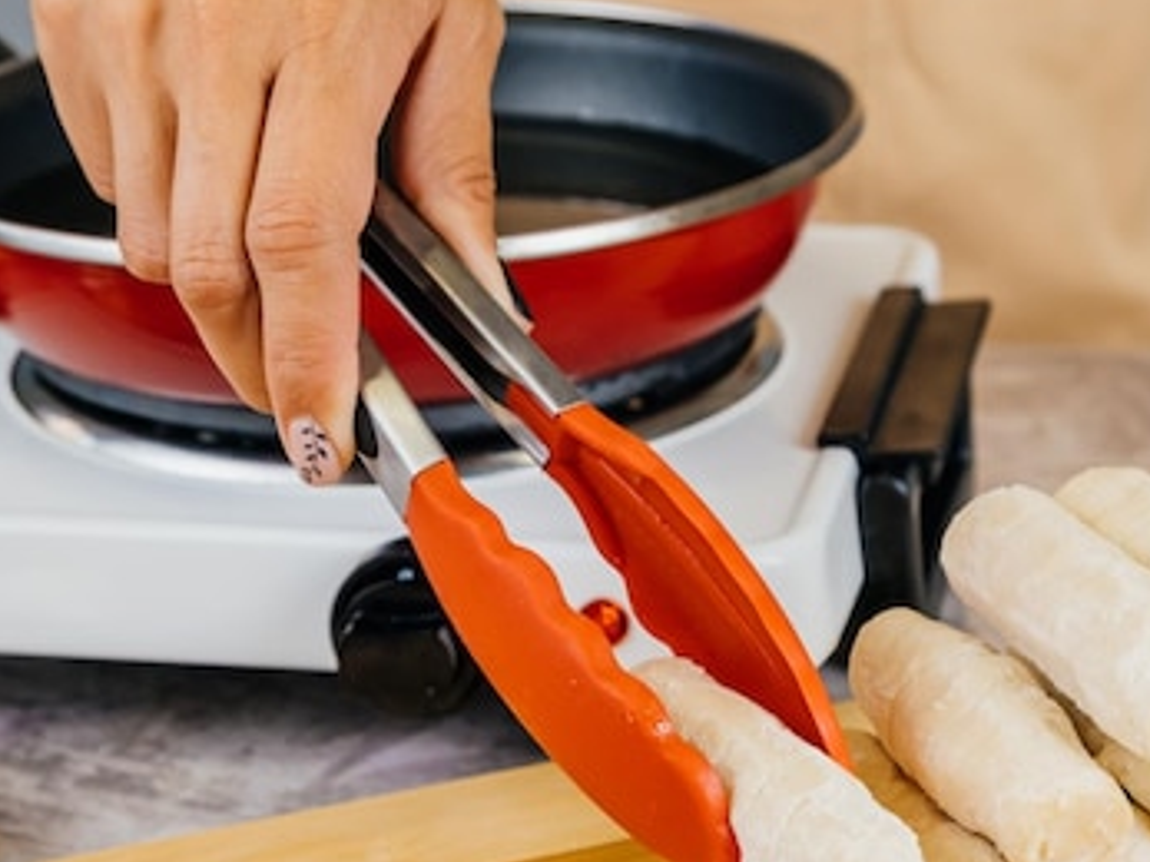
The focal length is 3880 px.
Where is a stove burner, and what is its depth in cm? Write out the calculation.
Pixel: (455, 422)
Edge pixels: (44, 429), (760, 382)
Apparent size = √((760 − 44)² + (429 − 382)²) = 718 px
Actual size ≈ 18.4 cm
Distance from the camera = focal length × actual size / apparent size = 3880 × 18.4 / 718 = 99.4 cm
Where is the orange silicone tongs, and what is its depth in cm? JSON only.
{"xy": [528, 591], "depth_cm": 80.8}
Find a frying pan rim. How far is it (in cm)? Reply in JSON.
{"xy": [512, 243], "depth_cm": 90.8}
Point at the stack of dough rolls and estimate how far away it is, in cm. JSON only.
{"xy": [1101, 847], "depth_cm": 80.0}
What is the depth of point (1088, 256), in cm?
131.2
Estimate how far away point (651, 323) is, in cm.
96.1
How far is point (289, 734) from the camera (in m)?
1.005
